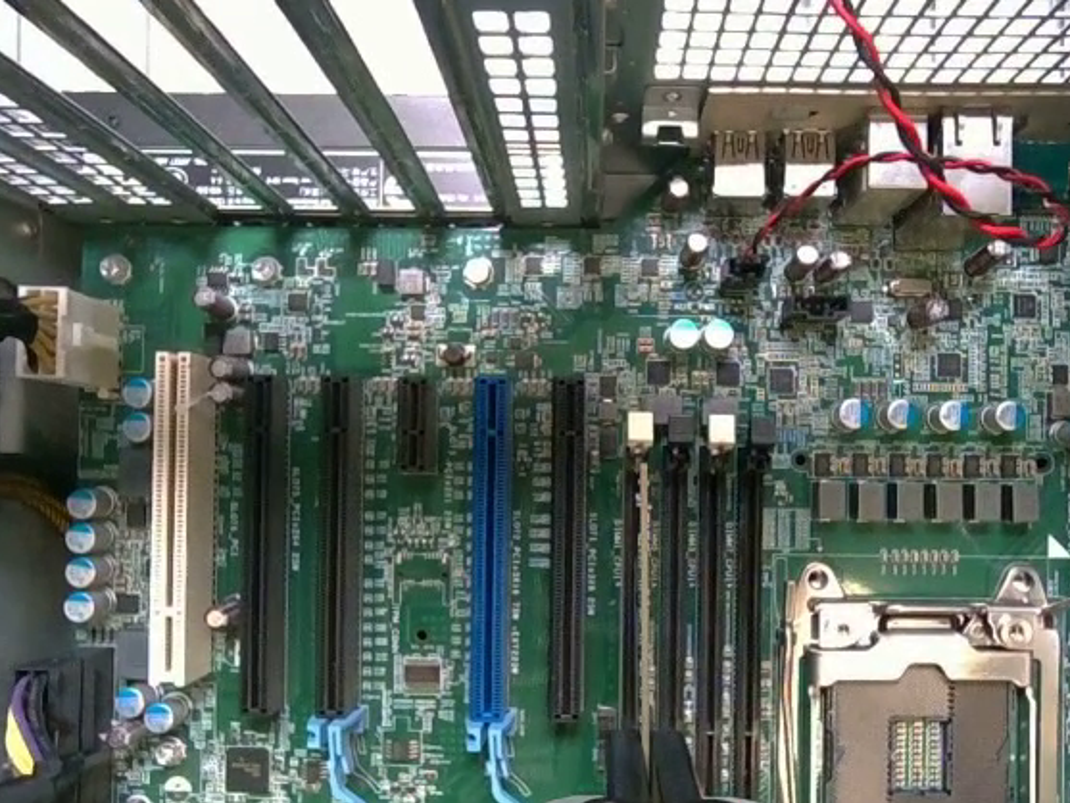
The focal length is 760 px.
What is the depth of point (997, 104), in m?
0.176
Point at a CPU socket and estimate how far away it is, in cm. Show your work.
Location: (919, 721)
Edges: (783, 724), (1061, 727)
Apparent size = sqrt((1061 - 783)**2 + (727 - 724)**2) = 278 px
Actual size ~ 7.6 cm
Distance from the camera = focal length * actual size / apparent size = 760 * 7.6 / 278 = 20.8 cm
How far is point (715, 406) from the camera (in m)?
0.203
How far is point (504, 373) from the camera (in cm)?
20.8
